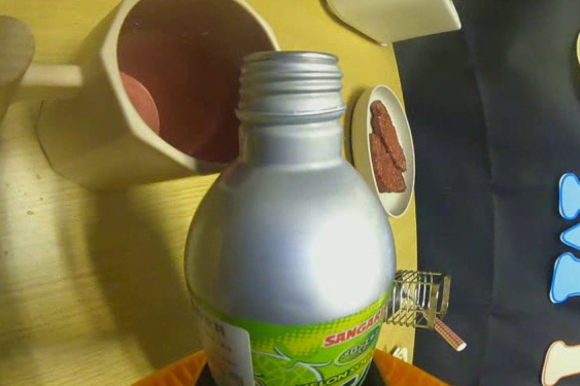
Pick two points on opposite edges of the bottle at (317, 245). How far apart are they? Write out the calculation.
True size ≈ 5.8 cm
Opposite edges: (187, 279), (389, 227)
Apparent size = √((389 − 187)² + (279 − 227)²) = 209 px
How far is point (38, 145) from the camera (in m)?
0.160
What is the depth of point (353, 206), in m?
0.085
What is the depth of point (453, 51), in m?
0.612
